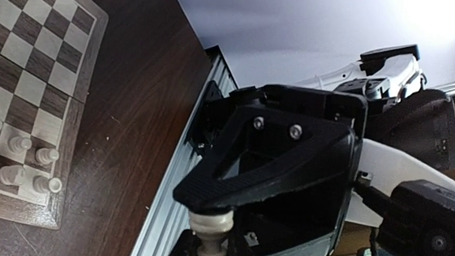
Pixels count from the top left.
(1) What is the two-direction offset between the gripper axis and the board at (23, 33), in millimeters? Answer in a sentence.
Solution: The sideways and vertical offset from the gripper's axis to the board at (23, 33) is 197 mm to the left and 54 mm up.
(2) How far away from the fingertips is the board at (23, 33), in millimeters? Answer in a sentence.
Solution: The board at (23, 33) is located 269 mm from the end effector's fingertips.
